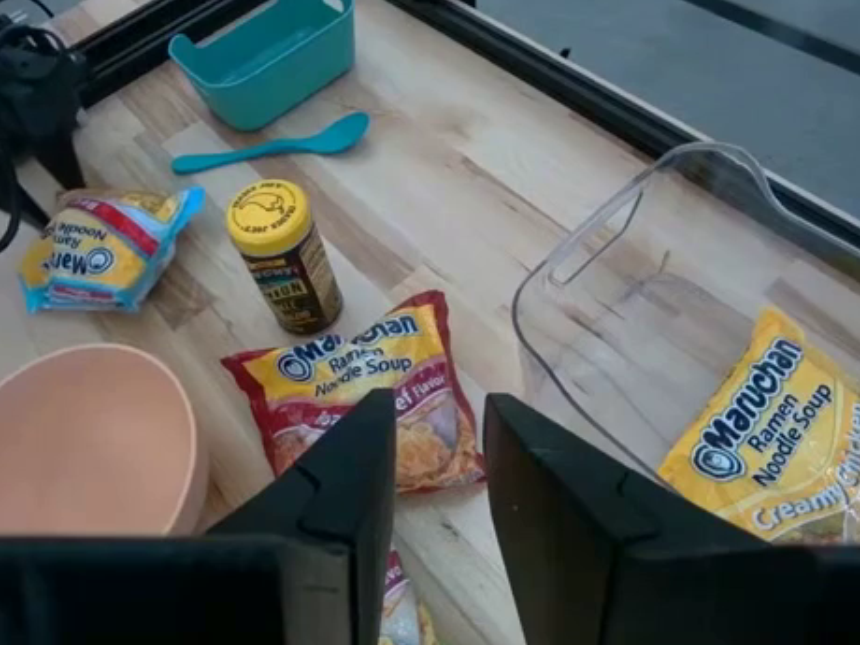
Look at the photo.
Which gripper side, left or right, should face the Maruchan ramen pack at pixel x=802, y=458 for a sideways push, as the camera sees it?
Answer:
Right.
Is the statement 'the yellow-lidded jar is to the left of the gripper, as the camera sees it' false or true?
Answer:
True.
Suppose the Maruchan ramen pack were carried across to the other side of the gripper. Would the gripper then be to the left of it, as the camera sees it?
Answer:
No.
When a scanner sweeps this picture from top to bottom, does it reach the red ramen packet at pixel x=303, y=382 later than the yellow-lidded jar?
Answer:
Yes.
When handing tools across in bottom-to-top image order, which of the yellow-lidded jar or the red ramen packet at pixel x=303, y=382 passes over first?
Answer:
The red ramen packet.
